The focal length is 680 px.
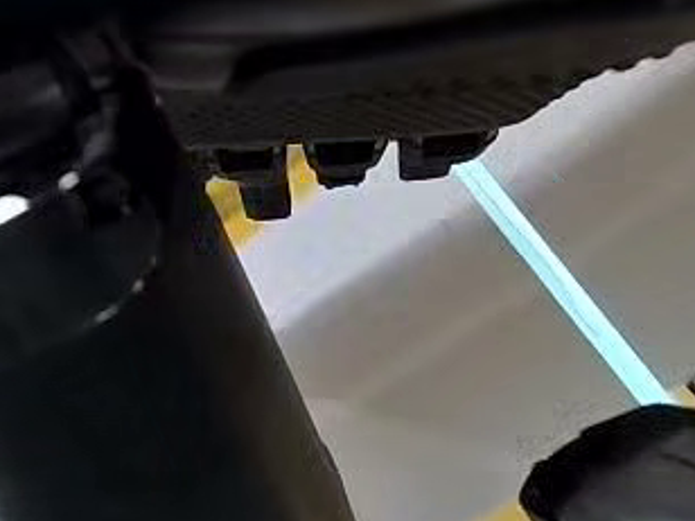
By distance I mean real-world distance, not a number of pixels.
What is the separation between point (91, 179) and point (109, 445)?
0.022 m

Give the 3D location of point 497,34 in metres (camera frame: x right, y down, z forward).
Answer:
(0.012, -0.018, 0.060)

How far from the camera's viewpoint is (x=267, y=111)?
0.222 feet

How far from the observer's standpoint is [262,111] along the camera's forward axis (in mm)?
68

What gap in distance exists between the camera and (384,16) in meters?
0.057

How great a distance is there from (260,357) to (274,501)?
0.014m

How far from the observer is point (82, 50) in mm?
53

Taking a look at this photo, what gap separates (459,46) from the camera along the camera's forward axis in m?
0.061

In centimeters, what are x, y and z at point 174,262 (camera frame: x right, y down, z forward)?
(-1.4, 0.0, 5.5)

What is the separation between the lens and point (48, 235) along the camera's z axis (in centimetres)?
4.9

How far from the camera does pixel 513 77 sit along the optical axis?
67 mm

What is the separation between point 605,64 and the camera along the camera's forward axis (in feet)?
0.214

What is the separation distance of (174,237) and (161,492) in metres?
0.022

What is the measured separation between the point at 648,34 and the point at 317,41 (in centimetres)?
2.8

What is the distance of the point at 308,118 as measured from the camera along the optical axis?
0.234ft

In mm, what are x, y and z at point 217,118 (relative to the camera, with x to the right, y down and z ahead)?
(-13, -14, 69)
